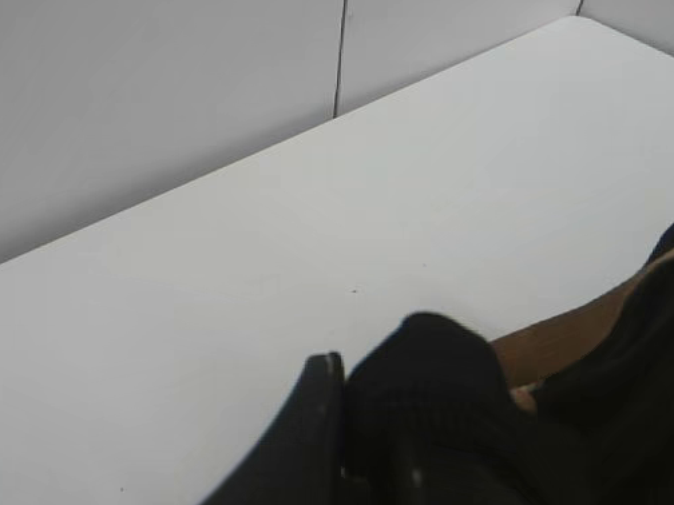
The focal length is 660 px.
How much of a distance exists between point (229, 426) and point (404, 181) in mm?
254

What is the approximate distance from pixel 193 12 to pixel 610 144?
38.3 centimetres

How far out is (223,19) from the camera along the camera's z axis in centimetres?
47.5

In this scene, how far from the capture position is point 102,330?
41.4 centimetres

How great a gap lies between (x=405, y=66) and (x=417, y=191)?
0.591 feet

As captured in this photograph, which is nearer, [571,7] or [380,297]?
[380,297]

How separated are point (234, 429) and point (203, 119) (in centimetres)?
25.3

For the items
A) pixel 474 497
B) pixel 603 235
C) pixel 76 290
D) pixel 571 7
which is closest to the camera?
pixel 474 497

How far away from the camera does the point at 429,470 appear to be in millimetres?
81

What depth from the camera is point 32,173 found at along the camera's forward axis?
44.4 centimetres

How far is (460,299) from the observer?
45.3cm

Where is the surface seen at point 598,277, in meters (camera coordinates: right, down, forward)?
(0.190, 0.018, 0.479)

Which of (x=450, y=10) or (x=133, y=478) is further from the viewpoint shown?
(x=450, y=10)

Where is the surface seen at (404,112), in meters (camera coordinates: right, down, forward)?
(0.063, -0.130, 0.608)

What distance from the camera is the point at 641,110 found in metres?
0.64

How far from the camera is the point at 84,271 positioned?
17.56 inches

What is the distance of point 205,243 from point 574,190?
30.5 cm

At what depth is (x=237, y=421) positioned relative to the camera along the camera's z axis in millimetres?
379

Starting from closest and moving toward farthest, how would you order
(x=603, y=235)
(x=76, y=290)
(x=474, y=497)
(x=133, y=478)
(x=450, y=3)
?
(x=474, y=497) → (x=133, y=478) → (x=76, y=290) → (x=603, y=235) → (x=450, y=3)

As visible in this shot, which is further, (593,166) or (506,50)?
(506,50)

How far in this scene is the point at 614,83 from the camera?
0.68 m

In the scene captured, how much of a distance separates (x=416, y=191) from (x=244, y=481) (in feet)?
1.52

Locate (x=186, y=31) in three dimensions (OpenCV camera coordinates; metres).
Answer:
(-0.105, -0.155, 0.459)
